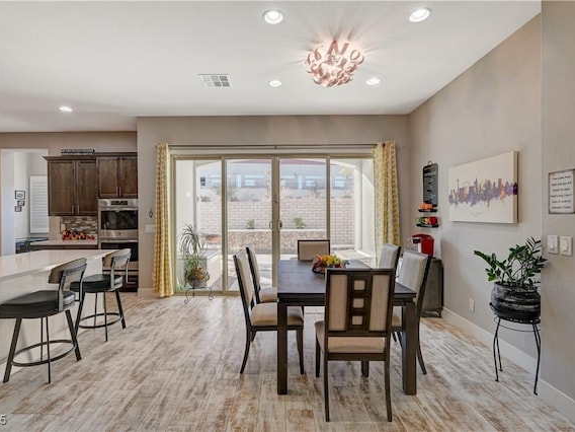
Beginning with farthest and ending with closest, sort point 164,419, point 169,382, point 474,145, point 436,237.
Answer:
point 436,237 → point 474,145 → point 169,382 → point 164,419

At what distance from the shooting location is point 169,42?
2.87 m

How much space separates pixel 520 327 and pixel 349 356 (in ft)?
5.96

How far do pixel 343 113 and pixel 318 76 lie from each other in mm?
2273

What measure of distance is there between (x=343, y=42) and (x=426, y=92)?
1.91 metres

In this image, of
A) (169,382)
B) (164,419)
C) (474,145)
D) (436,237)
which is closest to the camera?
(164,419)

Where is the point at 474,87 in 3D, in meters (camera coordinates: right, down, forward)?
(2.01, -1.38, 3.54)

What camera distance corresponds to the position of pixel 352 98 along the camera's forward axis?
446cm

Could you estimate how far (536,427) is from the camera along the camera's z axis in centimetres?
211

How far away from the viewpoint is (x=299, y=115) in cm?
518

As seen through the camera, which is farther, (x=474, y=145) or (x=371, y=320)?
(x=474, y=145)

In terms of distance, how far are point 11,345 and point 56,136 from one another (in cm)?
477

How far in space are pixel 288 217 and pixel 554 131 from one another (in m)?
3.64

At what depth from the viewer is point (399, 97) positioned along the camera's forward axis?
448 cm

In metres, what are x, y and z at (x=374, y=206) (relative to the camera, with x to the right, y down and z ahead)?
(1.43, -0.16, 5.38)

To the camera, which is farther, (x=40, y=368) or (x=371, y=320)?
(x=40, y=368)

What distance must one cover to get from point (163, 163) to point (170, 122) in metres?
0.71

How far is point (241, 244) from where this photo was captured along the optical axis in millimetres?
5407

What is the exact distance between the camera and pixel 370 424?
210 centimetres

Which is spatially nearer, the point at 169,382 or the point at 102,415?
the point at 102,415

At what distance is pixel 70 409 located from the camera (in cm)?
220

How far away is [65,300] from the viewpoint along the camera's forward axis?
102 inches

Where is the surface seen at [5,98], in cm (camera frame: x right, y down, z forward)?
(-380, -157, 413)
